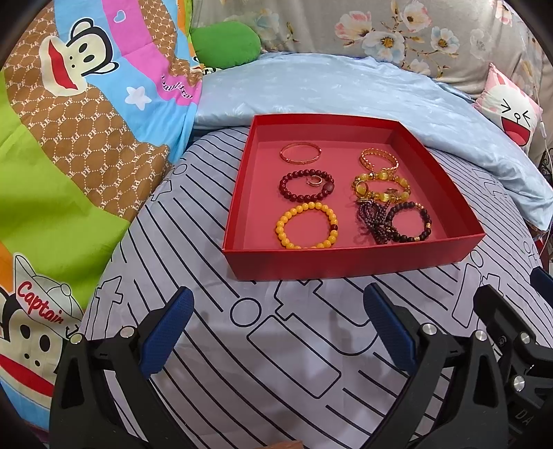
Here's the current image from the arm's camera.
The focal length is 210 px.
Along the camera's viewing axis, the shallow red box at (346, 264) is fifteen centimetres out.
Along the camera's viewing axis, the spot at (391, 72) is sixty-six centimetres out.
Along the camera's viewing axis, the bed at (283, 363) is thirteen centimetres out.
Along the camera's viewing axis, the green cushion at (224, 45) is sixty-three centimetres out.
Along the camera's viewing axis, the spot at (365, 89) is forty-three centimetres out.
